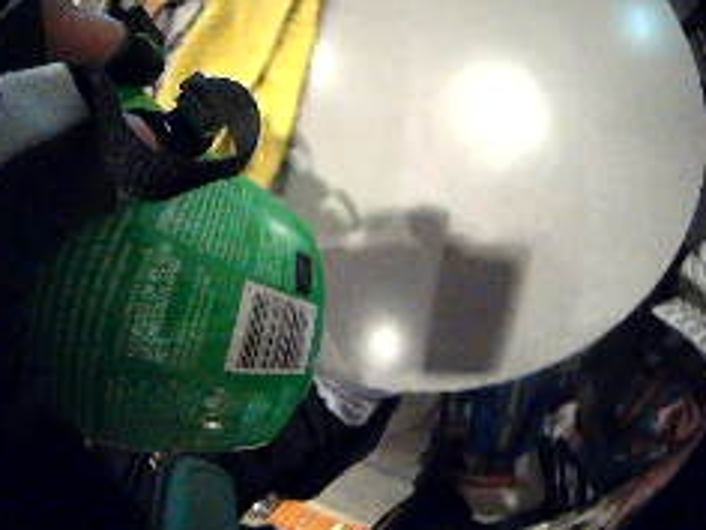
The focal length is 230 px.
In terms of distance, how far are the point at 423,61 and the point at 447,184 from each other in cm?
6.7

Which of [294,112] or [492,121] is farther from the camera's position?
[294,112]

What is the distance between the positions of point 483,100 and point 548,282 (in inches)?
3.97

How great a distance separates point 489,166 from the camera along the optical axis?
9.2cm

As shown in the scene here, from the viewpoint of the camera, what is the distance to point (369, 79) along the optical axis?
98mm

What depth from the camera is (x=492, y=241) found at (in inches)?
4.17

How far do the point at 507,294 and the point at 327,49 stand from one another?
0.182 m

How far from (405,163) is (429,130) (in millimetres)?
22

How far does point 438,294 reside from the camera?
0.132 metres

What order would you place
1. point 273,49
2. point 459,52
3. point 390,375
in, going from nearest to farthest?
point 459,52
point 273,49
point 390,375

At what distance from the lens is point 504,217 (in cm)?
9.9

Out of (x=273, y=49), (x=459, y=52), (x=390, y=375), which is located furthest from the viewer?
(x=390, y=375)

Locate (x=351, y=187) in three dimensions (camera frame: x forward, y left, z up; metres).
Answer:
(0.130, 0.001, 0.046)

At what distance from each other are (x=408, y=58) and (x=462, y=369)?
198 mm

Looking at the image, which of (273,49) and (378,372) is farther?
(378,372)

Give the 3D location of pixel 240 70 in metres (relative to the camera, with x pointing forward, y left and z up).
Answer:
(0.114, 0.084, 0.138)

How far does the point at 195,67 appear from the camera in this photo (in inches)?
4.67

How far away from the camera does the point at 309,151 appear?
0.133 m

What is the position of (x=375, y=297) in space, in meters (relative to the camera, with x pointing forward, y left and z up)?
(0.153, -0.015, -0.022)

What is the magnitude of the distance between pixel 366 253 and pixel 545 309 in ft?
0.373

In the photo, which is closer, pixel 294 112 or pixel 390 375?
pixel 294 112

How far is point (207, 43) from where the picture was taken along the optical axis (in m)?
0.109

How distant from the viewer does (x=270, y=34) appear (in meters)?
0.095
